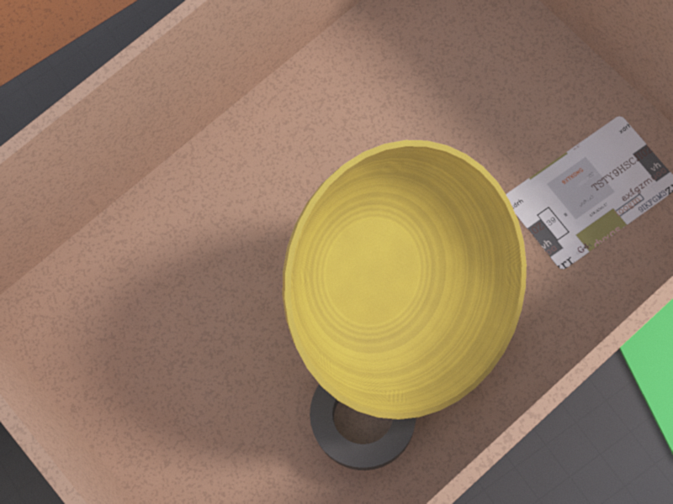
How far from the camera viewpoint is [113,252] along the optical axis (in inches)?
23.95

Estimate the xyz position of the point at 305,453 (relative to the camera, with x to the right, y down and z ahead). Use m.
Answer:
(-0.016, 0.108, 0.572)

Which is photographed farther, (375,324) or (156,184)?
(156,184)

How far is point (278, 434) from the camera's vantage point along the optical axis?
575 mm

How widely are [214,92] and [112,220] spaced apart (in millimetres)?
95

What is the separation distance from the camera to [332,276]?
553 mm

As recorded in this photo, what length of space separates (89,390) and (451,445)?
7.86 inches

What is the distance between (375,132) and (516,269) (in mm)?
123

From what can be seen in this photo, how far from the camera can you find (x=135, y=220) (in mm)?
613

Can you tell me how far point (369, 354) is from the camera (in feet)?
1.843

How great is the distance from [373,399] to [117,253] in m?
0.176

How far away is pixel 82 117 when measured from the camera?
1.705 ft

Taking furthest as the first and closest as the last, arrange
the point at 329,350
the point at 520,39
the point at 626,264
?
1. the point at 520,39
2. the point at 626,264
3. the point at 329,350

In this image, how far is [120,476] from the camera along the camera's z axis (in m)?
0.573

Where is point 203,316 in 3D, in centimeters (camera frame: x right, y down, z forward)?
(-7.4, 3.6, 59.6)

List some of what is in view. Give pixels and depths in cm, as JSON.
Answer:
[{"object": "card", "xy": [590, 192], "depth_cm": 60.5}]

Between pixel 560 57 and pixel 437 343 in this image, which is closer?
pixel 437 343

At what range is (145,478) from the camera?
572mm
